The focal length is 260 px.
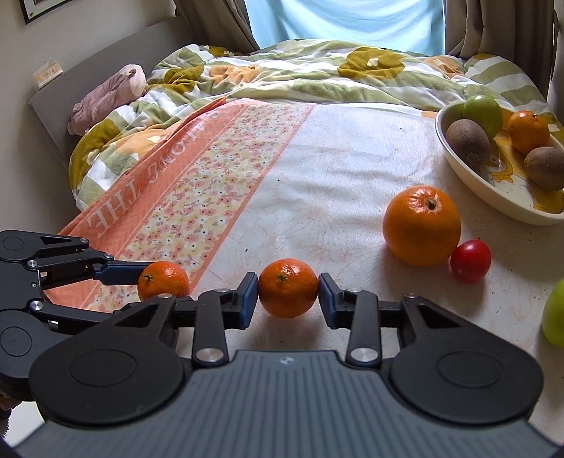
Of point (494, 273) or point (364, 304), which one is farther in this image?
point (494, 273)

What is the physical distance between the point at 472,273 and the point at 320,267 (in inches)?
4.38

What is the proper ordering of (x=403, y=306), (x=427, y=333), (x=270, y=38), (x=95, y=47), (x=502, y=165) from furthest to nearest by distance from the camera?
(x=270, y=38) > (x=95, y=47) > (x=502, y=165) > (x=403, y=306) > (x=427, y=333)

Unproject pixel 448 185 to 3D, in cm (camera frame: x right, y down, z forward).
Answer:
(15.6, -3.0, 21.5)

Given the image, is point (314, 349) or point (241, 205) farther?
point (241, 205)

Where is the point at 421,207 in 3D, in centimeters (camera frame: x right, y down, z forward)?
(8.8, -0.6, 15.4)

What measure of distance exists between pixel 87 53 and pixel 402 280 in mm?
1511

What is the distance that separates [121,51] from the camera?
94.6cm

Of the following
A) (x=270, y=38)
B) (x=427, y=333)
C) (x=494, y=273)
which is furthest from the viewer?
(x=270, y=38)

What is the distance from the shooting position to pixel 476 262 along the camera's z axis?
5.53 inches

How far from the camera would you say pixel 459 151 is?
20.0cm

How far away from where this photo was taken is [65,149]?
79.4 centimetres

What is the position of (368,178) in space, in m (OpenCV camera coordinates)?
(0.079, -0.036, 0.240)

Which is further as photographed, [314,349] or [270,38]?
[270,38]

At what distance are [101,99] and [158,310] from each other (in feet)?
3.796

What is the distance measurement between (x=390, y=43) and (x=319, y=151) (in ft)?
4.394

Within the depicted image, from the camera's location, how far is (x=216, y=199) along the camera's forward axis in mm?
261

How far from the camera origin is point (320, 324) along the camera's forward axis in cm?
16.0

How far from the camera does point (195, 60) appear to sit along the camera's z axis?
3.674 ft

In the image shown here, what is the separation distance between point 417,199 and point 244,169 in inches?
7.32

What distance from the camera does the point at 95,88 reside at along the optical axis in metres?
0.839

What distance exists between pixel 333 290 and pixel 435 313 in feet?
0.153

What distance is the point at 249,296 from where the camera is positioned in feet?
0.372
